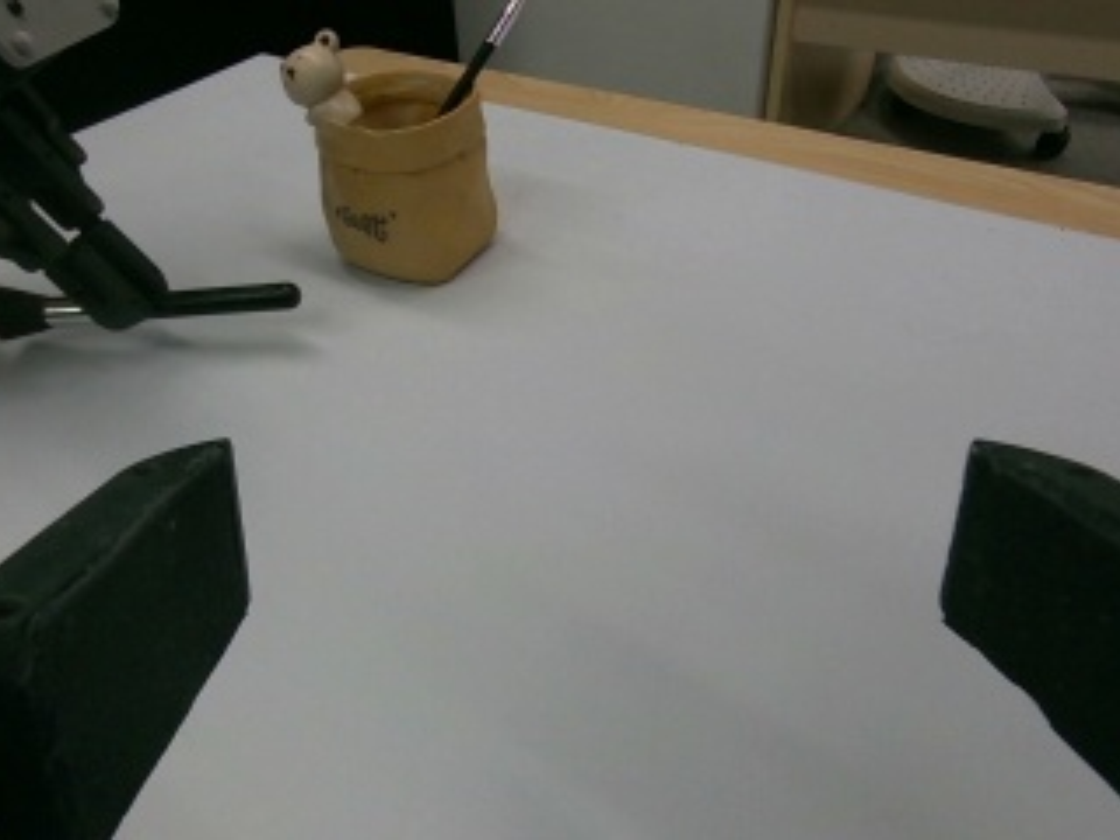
### What is the real-world size of the cup at its longest in cm?
approx. 10.4 cm

### Kindly provide the distance between the black pen at (449, 99) and the cup at (404, 162). Use cm.
approx. 4.4 cm

### Does a 14 cm opening suffice to grasp the cup across its width?
yes

### depth from camera for the black pen at (449, 99)
Use cm.
approx. 33.9 cm

